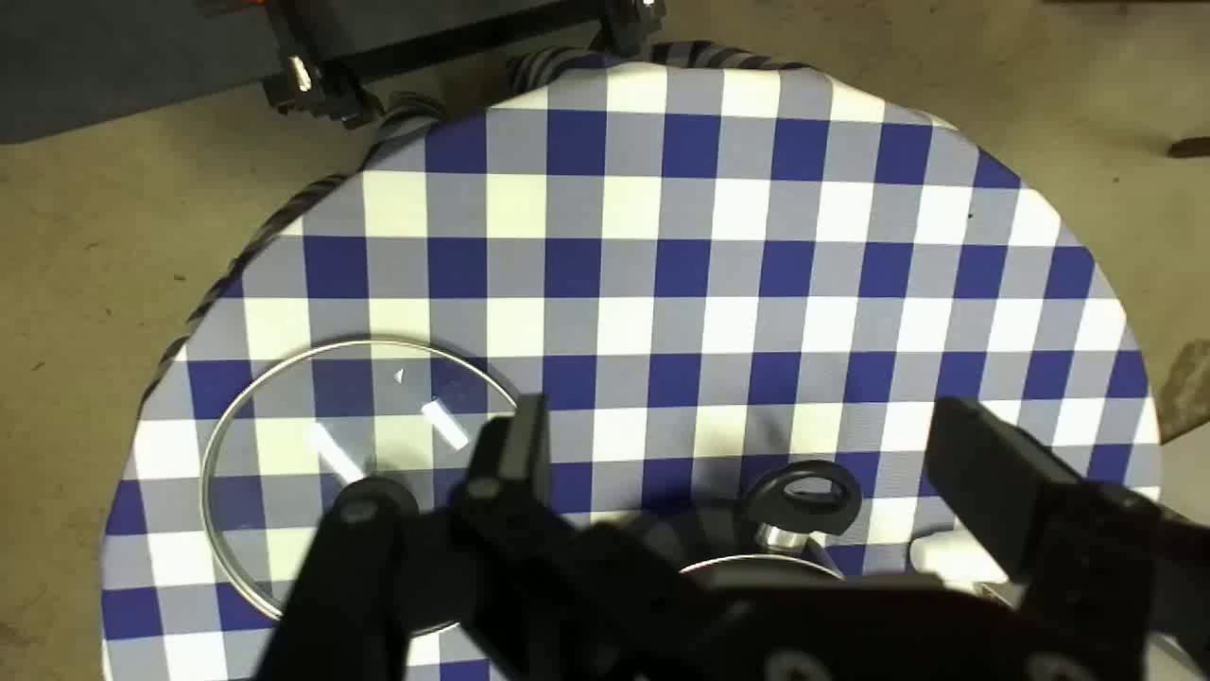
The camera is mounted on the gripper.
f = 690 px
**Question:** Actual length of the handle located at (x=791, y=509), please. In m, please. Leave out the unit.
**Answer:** 0.077

